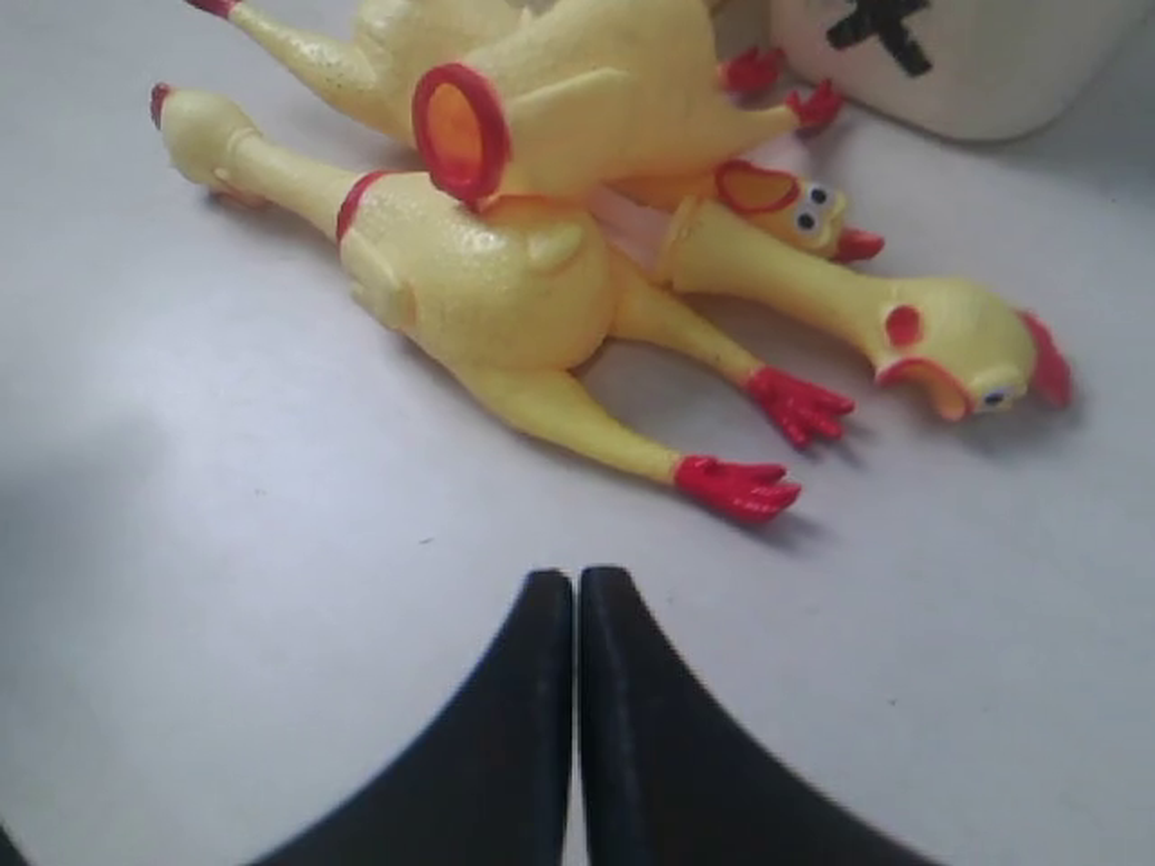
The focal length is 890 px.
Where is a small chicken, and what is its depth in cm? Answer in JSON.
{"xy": [511, 296], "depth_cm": 32.8}
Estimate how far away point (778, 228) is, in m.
0.366
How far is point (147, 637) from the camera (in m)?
0.345
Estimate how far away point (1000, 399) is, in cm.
33.8
